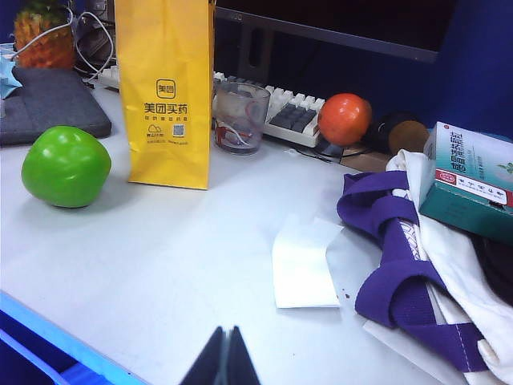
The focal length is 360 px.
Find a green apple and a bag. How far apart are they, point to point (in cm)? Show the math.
Green apple: at (66, 164), depth ≈ 34.5 cm
Bag: at (164, 38), depth ≈ 36.1 cm
Gap in the image plane ≈ 15.4 cm
Depth gap = 36.1 - 34.5 = 1.6 cm
Distance = sqrt(gap in the image plane^2 + depth gap^2) = sqrt(15.4^2 + 1.6^2) = 15.5 cm
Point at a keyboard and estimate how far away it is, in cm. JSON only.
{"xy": [292, 112], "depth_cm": 62.0}
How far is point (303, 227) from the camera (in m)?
0.417
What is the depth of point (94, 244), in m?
0.344
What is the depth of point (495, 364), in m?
0.246
